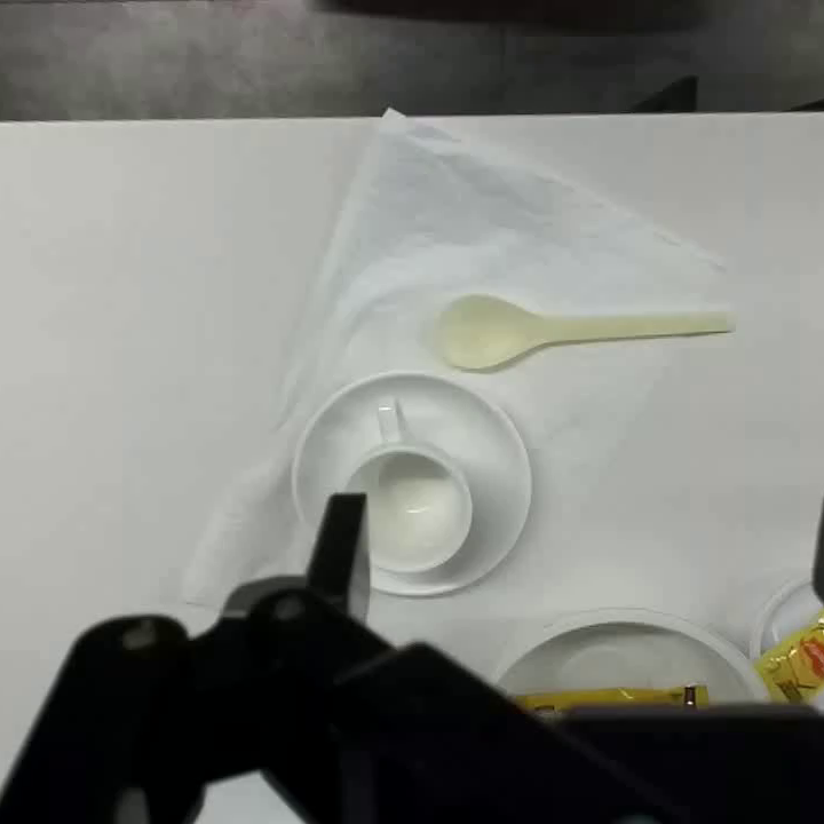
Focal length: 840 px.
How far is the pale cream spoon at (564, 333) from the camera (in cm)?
41.4
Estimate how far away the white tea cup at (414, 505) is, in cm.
43.4
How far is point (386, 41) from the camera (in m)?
1.097
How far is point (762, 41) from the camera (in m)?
1.061
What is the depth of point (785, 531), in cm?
44.2
